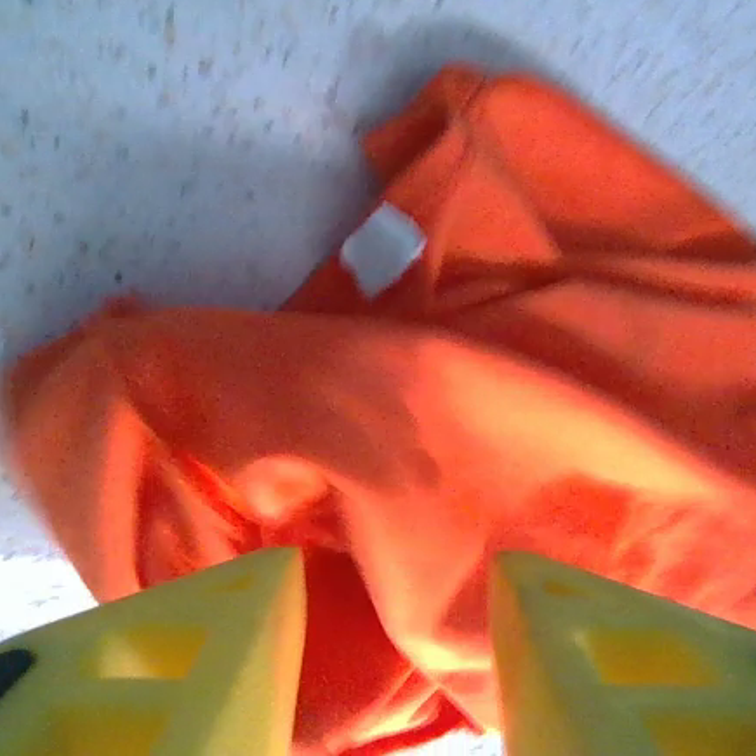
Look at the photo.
Q: If the cloth located at (591, 381) were slid sideways to the nearer side edge of the photo, which edge would it reach, left or right?
A: right
Q: To centre the cloth located at (591, 381) in view, should the wrist camera pan right or left?
A: right
